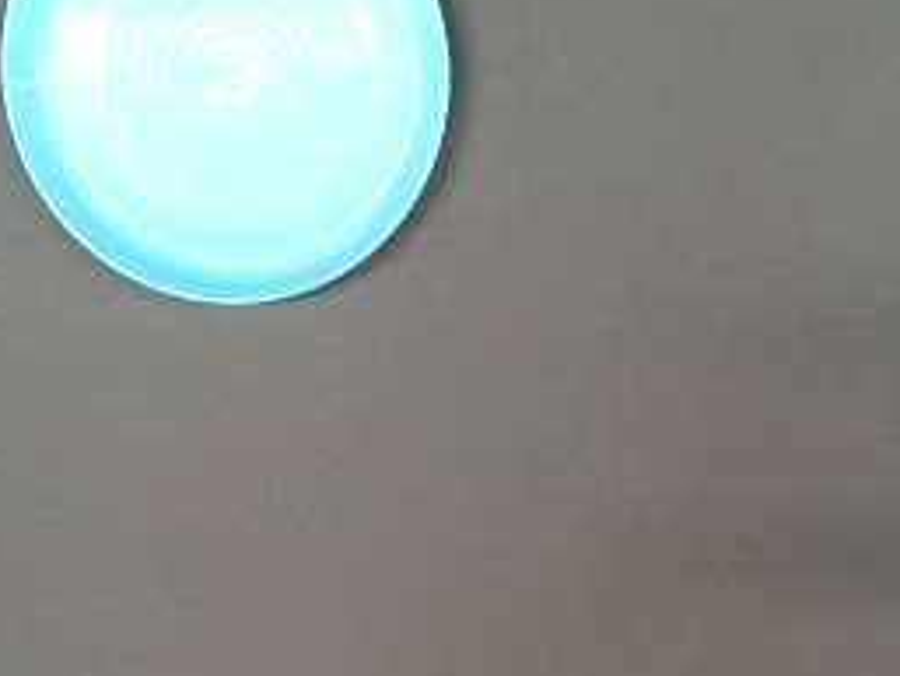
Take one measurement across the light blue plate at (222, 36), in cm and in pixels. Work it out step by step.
True size ≈ 18.4 cm
Edge pixels: (5, 70), (450, 70)
Size in the image = 450 - 5 = 445 px
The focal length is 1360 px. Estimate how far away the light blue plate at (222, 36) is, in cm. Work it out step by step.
Distance = focal length * true size / size in the image = 1360 * 18.4 / 445 = 56.2 cm
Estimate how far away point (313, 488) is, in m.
0.612
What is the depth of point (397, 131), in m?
0.563
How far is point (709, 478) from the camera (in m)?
0.603
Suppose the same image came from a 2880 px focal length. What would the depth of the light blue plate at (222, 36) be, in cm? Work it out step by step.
Distance = focal length * true size / size in the image = 2880 * 18.4 / 445 = 119.1 cm
